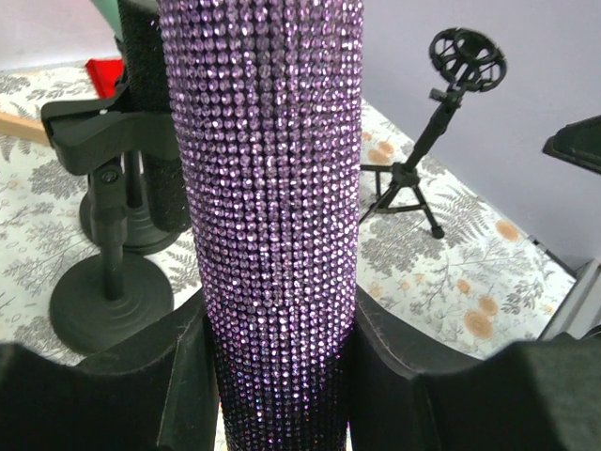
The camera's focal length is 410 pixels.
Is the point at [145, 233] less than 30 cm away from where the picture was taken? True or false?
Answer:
false
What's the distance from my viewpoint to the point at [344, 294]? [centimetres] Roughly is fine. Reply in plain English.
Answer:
Around 9 cm.
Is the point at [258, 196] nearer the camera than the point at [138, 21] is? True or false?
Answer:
true
